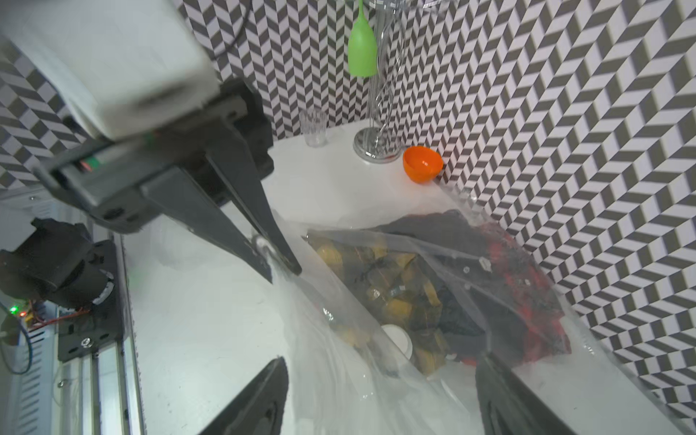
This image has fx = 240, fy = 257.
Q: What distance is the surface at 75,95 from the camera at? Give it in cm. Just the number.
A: 7.0
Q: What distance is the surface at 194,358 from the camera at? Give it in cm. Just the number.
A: 38.5
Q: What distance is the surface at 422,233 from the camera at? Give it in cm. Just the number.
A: 55.6
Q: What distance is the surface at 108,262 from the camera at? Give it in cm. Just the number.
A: 45.4
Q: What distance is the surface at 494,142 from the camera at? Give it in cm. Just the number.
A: 50.3
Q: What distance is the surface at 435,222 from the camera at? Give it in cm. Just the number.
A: 58.2
